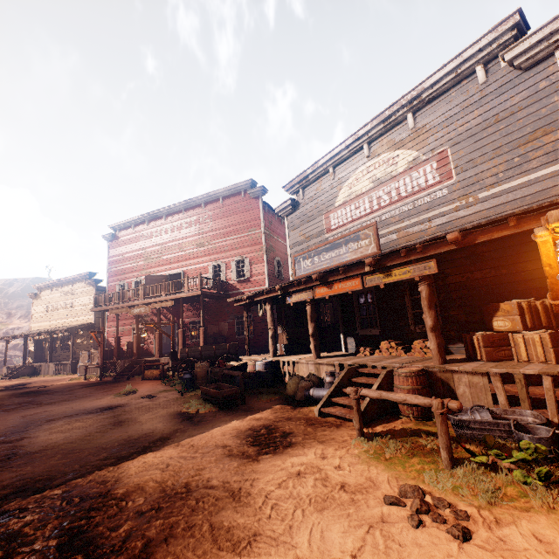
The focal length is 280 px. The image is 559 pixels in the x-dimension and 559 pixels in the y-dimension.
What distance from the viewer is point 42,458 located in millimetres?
5547

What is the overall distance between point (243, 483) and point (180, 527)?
103cm

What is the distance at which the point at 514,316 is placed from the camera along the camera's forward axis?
224 inches

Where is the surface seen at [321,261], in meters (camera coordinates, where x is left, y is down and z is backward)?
(-1.37, -0.58, -9.01)

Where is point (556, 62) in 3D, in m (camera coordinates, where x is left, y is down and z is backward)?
(-6.14, -4.81, -6.19)

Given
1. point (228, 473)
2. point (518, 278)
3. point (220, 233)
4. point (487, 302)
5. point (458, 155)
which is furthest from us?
point (220, 233)

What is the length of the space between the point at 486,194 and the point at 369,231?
9.86ft

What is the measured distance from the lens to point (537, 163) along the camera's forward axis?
6.38 m

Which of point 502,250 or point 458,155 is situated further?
point 458,155

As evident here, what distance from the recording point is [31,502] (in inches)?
156

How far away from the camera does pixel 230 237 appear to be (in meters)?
20.5

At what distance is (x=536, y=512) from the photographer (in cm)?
290

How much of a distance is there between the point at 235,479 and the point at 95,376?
19.3 meters

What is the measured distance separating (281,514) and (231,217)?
19219mm

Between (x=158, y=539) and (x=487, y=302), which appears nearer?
(x=158, y=539)

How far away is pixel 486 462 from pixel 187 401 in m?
8.40

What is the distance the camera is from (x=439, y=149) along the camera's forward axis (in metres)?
8.12

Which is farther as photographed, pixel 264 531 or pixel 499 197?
pixel 499 197

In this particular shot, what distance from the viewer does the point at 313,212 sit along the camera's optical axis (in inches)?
486

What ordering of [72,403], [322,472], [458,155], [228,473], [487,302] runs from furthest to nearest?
[72,403] > [458,155] > [487,302] > [228,473] > [322,472]

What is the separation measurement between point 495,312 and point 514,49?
20.3ft

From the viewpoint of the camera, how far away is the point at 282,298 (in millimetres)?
14844

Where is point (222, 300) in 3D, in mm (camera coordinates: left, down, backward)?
(4103, 1535, -20047)
